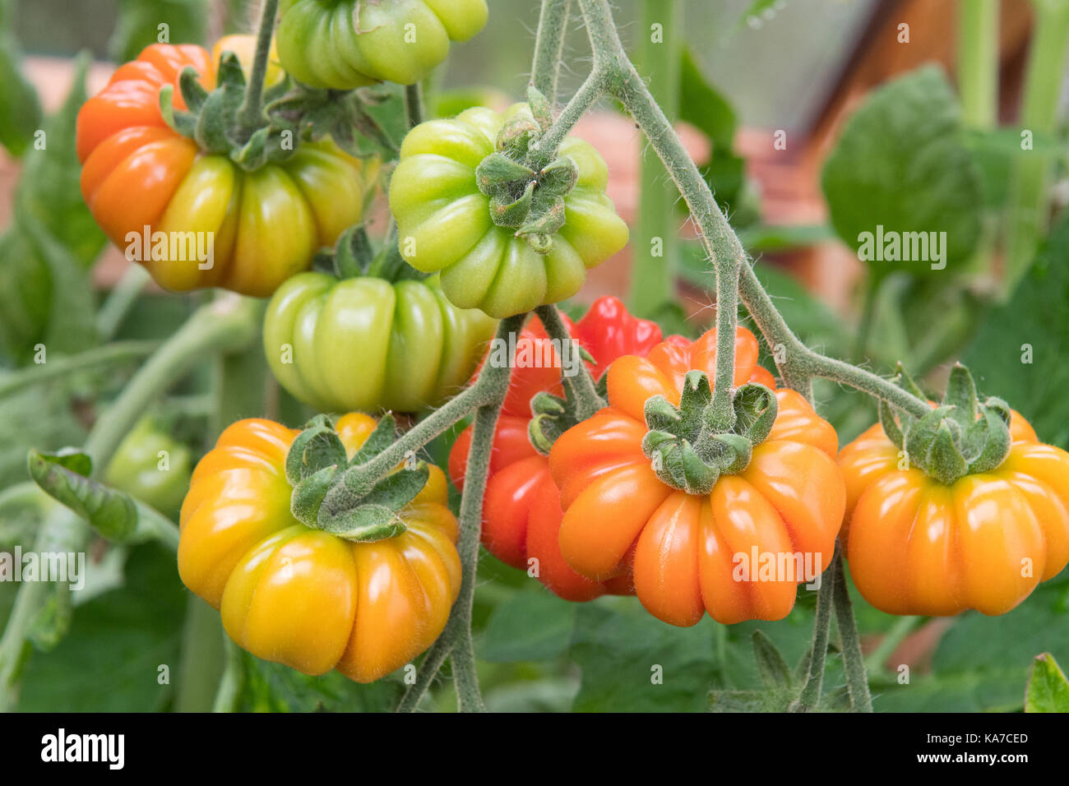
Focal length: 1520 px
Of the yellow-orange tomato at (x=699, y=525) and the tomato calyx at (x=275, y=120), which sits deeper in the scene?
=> tomato calyx
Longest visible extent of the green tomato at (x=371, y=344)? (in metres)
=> 0.062
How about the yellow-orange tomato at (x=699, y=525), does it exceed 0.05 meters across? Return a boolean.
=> true
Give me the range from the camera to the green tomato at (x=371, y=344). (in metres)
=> 0.423
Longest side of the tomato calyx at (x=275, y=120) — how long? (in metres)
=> 0.064
